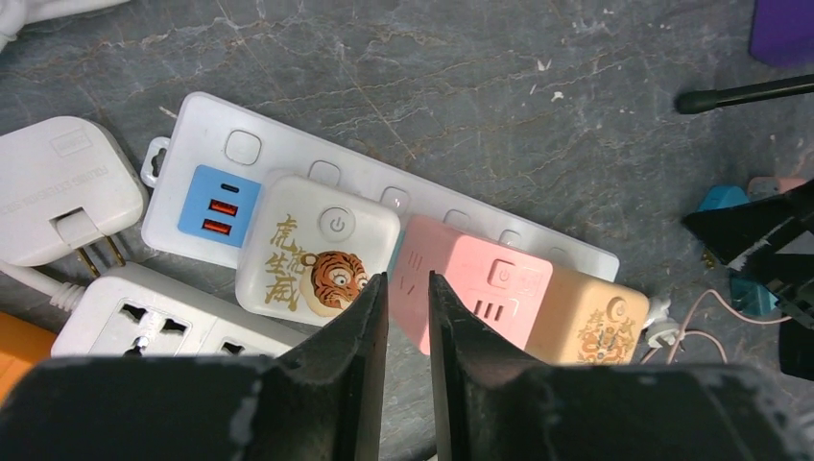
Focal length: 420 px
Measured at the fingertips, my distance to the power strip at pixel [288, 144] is 4.2 inches.
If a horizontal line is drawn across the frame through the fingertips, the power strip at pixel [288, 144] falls above it.
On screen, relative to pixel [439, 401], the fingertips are higher.
